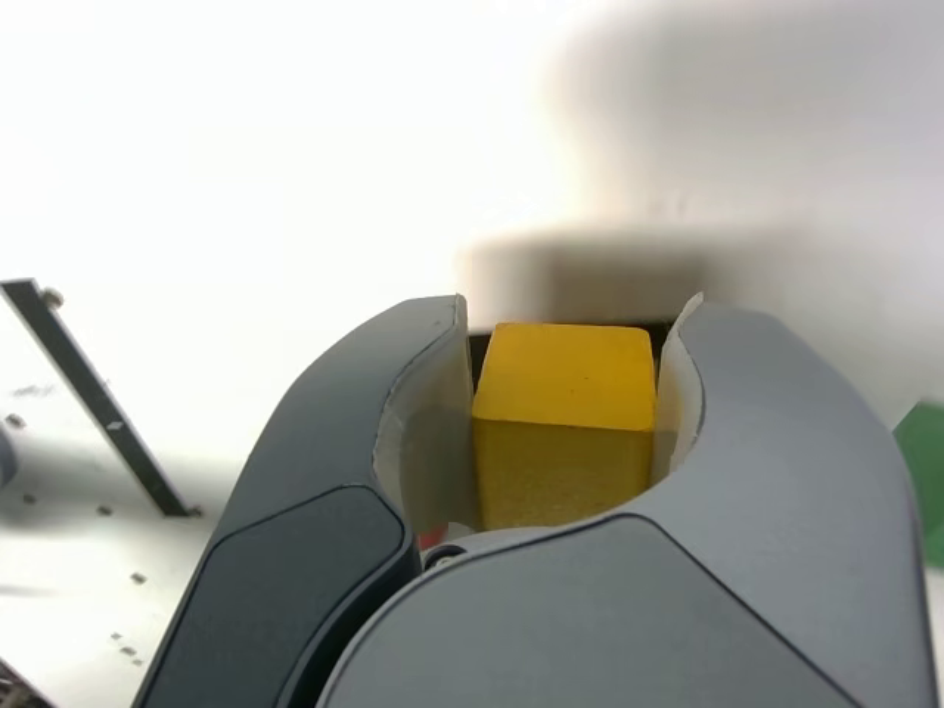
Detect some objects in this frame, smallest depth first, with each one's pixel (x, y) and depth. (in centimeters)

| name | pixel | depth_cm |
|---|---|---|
| green block | [919, 437] | 19.6 |
| black metal strip | [24, 297] | 24.9 |

